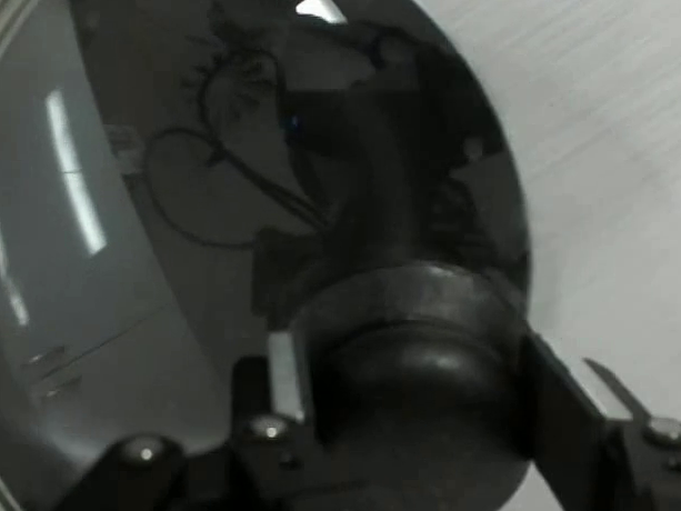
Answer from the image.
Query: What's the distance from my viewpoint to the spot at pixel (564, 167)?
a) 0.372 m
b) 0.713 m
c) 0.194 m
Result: a) 0.372 m
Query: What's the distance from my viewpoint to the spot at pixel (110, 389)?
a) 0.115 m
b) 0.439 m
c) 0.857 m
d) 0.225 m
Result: d) 0.225 m
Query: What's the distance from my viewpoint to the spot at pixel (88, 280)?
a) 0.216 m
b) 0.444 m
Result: a) 0.216 m
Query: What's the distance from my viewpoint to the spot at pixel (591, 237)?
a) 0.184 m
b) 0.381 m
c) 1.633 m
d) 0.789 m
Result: b) 0.381 m
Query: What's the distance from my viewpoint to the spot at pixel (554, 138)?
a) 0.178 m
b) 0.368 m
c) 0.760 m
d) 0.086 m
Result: b) 0.368 m
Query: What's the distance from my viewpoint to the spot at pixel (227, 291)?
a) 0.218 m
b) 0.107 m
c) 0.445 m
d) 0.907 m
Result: a) 0.218 m
